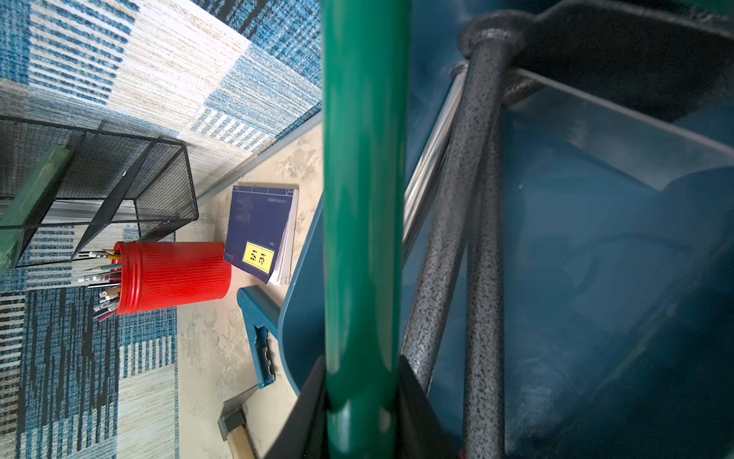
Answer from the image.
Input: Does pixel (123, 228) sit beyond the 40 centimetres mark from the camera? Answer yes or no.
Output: yes
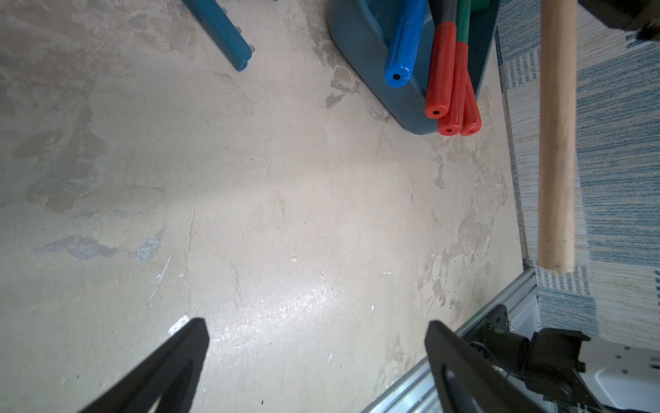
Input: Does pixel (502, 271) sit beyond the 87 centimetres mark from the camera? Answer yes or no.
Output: no
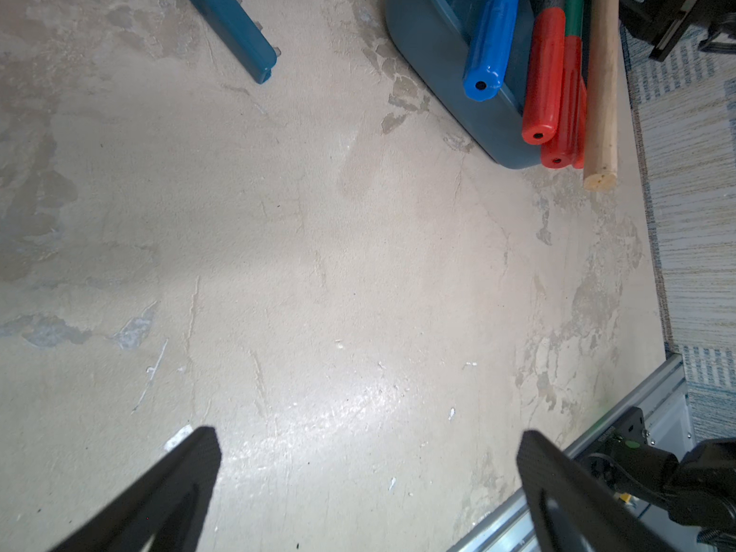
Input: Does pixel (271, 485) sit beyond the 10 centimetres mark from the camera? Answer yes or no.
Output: yes
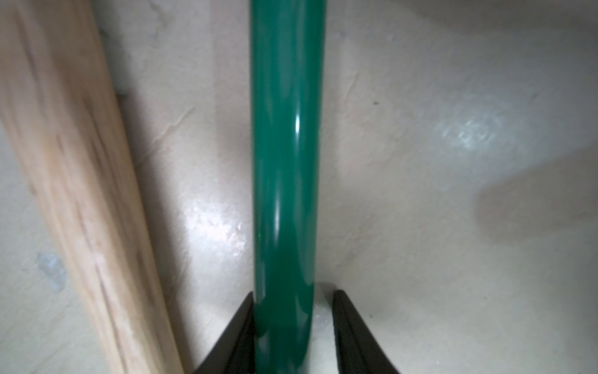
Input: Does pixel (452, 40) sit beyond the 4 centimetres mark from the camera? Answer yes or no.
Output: yes
